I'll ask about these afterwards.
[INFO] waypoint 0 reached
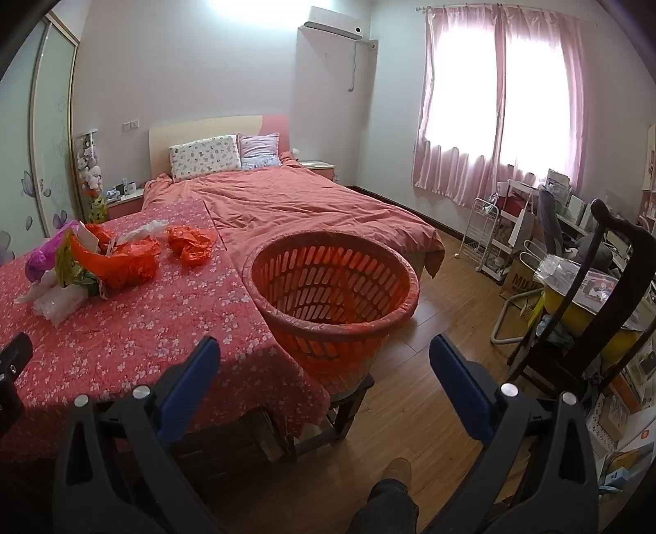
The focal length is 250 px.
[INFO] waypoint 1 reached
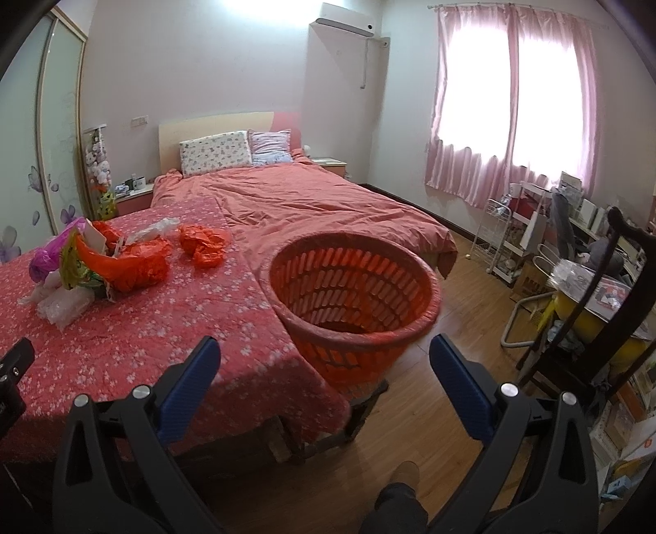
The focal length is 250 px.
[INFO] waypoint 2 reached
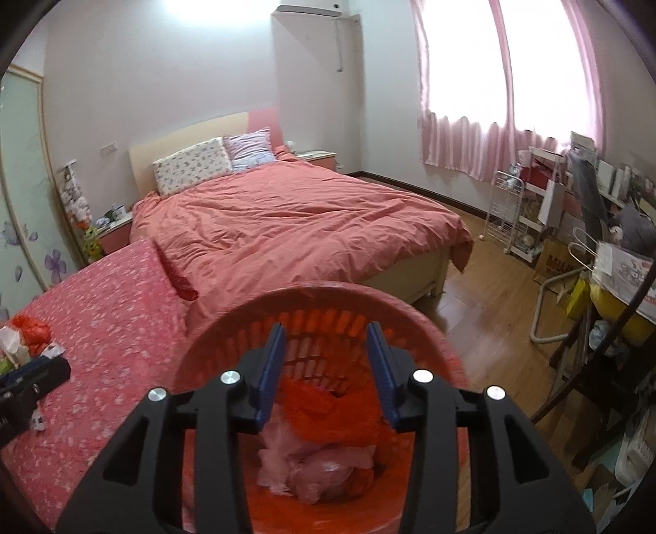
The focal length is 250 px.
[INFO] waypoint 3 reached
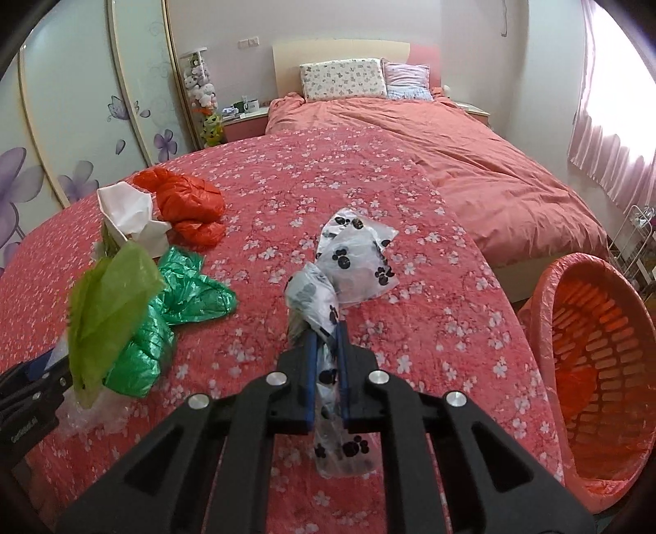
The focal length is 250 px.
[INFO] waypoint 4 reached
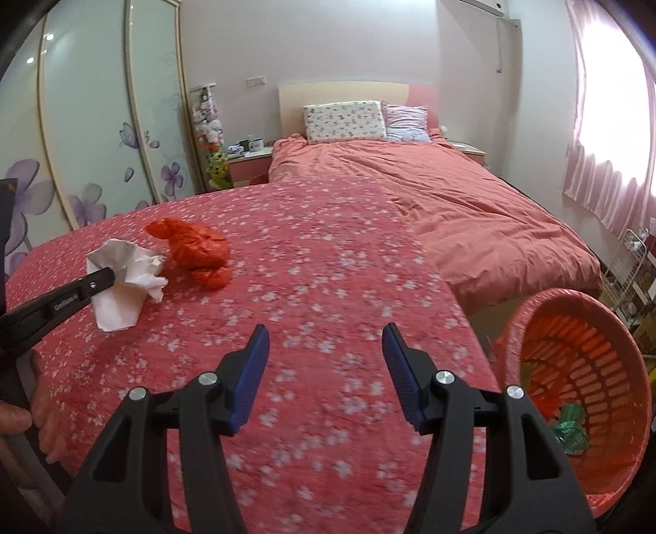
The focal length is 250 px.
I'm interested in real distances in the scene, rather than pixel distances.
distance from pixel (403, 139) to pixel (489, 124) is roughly 1.31 m
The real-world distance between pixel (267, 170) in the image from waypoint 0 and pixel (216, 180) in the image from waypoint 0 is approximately 0.48 m.
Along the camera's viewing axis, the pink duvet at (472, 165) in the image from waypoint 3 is 0.86 m out.
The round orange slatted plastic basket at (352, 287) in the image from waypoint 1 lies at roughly 0.53 m from the camera.
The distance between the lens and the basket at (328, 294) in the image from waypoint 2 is 0.29 m.
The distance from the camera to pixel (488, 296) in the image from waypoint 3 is 0.15 m.
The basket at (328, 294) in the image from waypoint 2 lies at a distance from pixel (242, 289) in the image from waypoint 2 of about 0.45 m.
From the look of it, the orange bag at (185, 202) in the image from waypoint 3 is 0.19 m from the camera.
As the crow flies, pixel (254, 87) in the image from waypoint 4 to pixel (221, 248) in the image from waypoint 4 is 2.29 m.
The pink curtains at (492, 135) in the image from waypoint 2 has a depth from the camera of 1.50 m.
